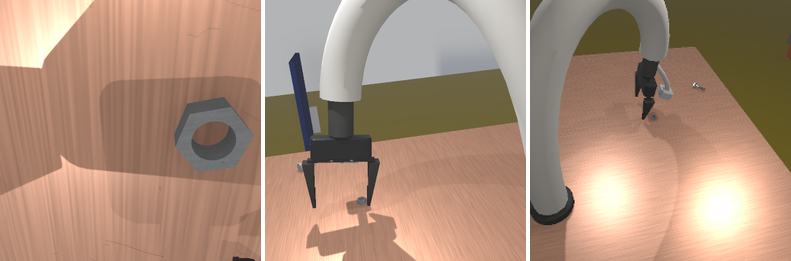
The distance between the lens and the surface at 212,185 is 8.0 cm.
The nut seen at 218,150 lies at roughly 7.1 cm from the camera.
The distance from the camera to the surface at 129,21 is 6.6 cm.
